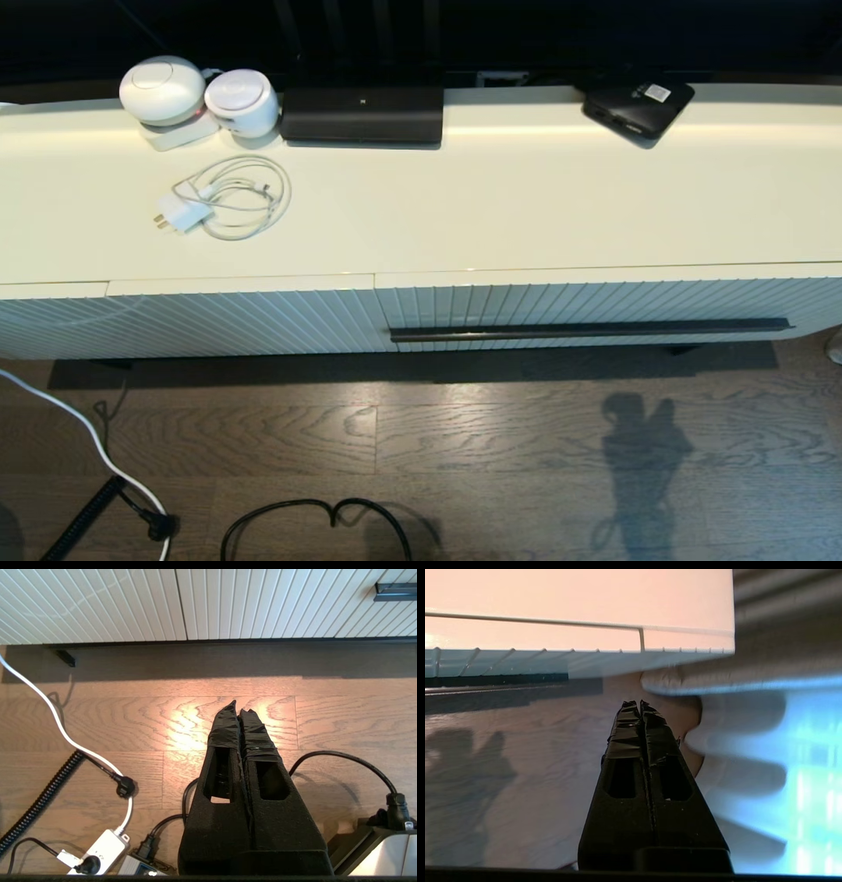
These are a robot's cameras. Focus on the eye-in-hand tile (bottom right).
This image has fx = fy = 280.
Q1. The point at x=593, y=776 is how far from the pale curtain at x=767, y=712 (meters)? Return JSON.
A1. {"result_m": 0.477}

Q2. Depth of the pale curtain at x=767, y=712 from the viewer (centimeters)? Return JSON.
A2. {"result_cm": 74.7}

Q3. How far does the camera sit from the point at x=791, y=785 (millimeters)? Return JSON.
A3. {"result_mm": 719}

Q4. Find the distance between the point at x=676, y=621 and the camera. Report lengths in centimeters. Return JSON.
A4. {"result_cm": 25.3}

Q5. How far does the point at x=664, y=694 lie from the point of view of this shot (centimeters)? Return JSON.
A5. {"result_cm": 83.1}

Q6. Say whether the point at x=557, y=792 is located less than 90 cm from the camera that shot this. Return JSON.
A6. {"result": true}

